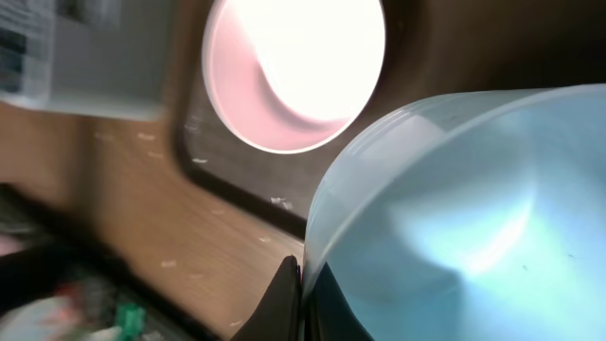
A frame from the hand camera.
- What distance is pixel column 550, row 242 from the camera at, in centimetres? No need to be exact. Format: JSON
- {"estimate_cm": 13}
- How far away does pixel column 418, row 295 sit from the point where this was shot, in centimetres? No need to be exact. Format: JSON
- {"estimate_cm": 15}
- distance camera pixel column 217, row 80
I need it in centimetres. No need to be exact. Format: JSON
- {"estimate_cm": 21}
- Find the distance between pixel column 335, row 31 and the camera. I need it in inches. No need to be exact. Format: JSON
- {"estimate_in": 8}
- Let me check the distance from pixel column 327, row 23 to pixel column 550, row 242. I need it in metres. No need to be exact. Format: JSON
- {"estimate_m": 0.18}
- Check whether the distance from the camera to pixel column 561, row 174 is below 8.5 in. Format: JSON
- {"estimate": true}
